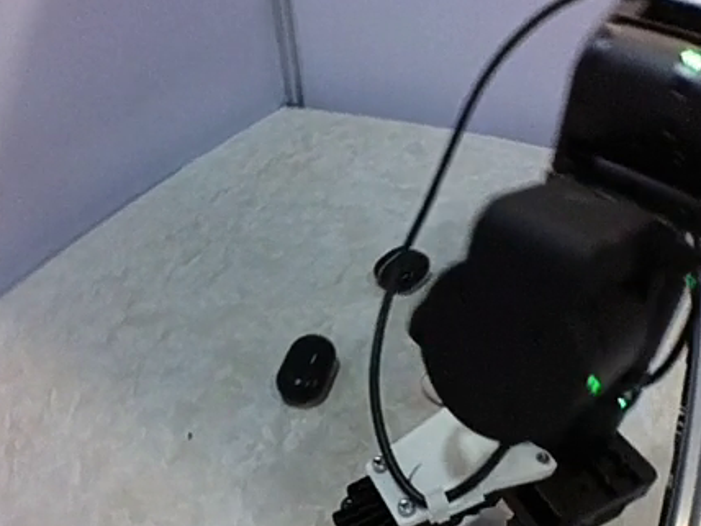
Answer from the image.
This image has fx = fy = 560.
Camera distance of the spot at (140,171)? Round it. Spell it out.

Thirty inches.

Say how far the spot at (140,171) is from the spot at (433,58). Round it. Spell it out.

Nineteen inches.

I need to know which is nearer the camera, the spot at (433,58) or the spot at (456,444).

The spot at (456,444).

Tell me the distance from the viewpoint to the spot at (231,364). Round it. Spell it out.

Nineteen inches.

